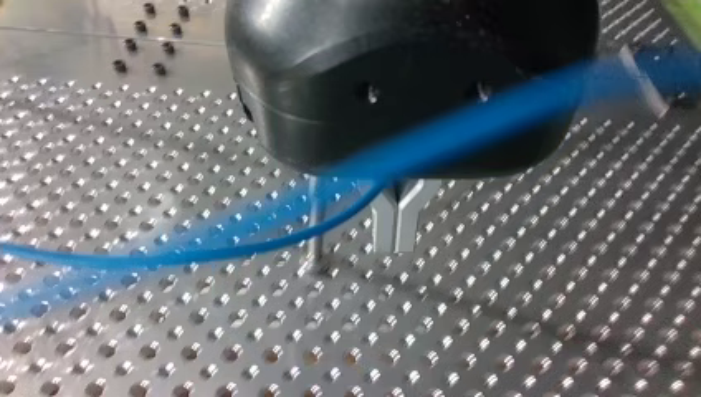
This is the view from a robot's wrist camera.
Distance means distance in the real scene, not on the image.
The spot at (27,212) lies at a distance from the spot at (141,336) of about 11.0 centimetres.
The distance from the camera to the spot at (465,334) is 26.7 centimetres.
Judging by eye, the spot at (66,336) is 24.9 centimetres from the camera.
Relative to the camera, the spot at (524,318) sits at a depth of 27.7 centimetres.
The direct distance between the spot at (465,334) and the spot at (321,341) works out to 7.6 centimetres.
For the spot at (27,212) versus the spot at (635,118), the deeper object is the spot at (635,118).
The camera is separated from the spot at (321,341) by 25.8 centimetres.
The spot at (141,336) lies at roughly 25.2 centimetres from the camera.
